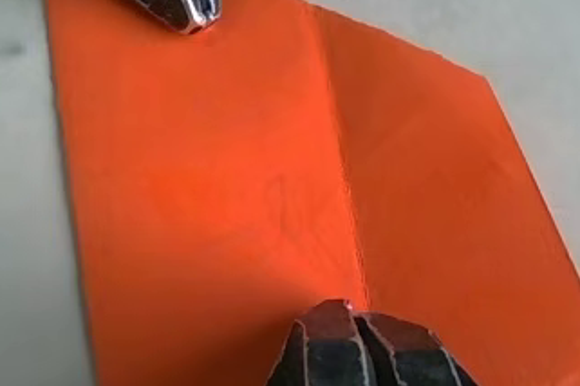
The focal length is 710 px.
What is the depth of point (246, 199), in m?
0.116
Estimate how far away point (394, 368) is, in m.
0.074
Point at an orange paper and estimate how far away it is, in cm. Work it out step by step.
Position in the image: (270, 163)
Opposite edges: (82, 272), (543, 203)
Apparent span = √((543 − 82)² + (272 − 203)²) = 466 px
True span ≈ 7.8 cm
Depth = focal length × true span / apparent span = 710 × 7.8 / 466 = 11.9 cm
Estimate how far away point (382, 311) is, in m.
0.109
